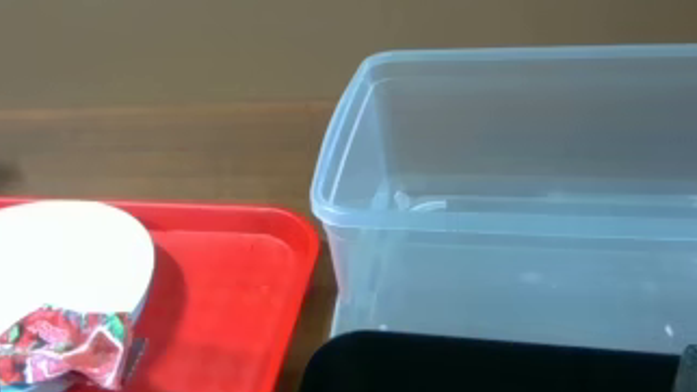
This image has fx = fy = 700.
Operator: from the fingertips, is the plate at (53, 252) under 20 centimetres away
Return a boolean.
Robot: False
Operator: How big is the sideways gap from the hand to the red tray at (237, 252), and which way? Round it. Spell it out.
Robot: Left: six centimetres.
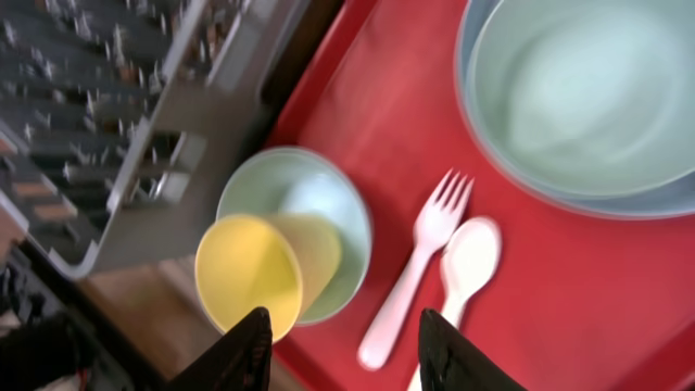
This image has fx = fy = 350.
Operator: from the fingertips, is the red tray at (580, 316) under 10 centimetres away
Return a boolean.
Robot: False
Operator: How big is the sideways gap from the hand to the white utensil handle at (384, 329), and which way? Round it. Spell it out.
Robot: Right: three centimetres.
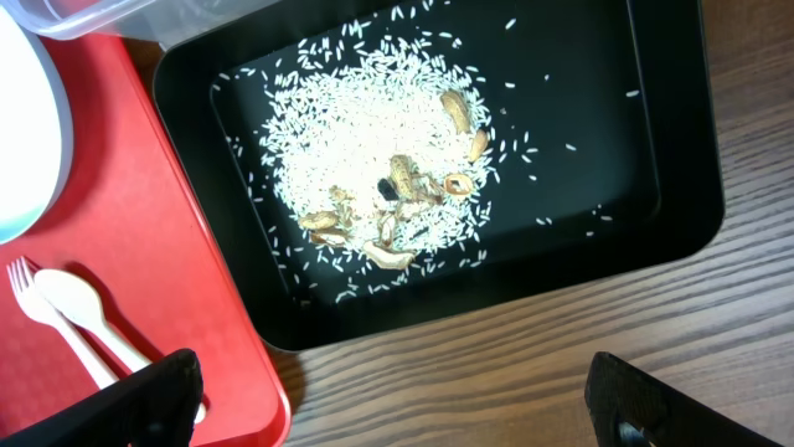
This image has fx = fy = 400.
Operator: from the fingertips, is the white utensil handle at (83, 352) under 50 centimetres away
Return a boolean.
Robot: True
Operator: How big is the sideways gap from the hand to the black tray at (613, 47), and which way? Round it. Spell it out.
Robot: Right: twelve centimetres.
